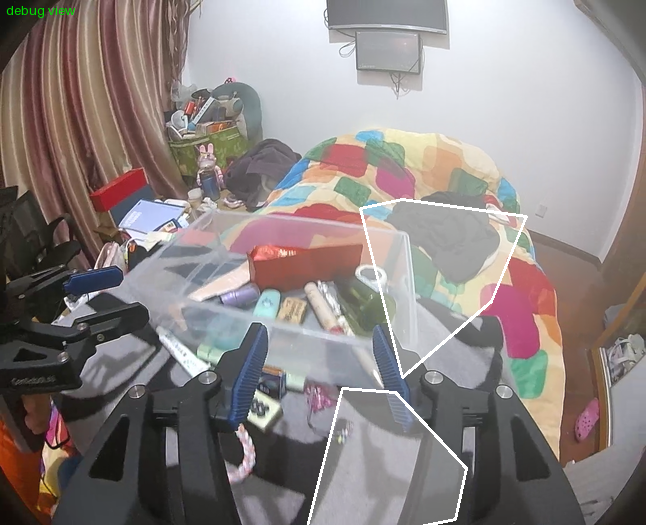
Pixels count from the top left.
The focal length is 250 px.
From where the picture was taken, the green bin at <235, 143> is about 158 centimeters away.
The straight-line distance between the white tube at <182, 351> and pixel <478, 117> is 177 centimeters.
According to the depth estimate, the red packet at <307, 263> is 28 centimeters from the camera.
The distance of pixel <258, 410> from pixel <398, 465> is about 12 centimeters.
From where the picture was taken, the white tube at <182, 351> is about 21 centimeters away.
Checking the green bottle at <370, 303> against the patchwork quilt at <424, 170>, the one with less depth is the green bottle.
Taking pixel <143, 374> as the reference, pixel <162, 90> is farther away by 115 centimeters.
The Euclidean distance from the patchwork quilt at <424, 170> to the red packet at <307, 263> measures 65 centimeters.
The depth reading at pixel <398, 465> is 14 centimeters.
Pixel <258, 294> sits 28 centimeters from the camera.
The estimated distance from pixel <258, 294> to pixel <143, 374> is 16 centimeters.
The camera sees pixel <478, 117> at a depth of 110 centimeters.
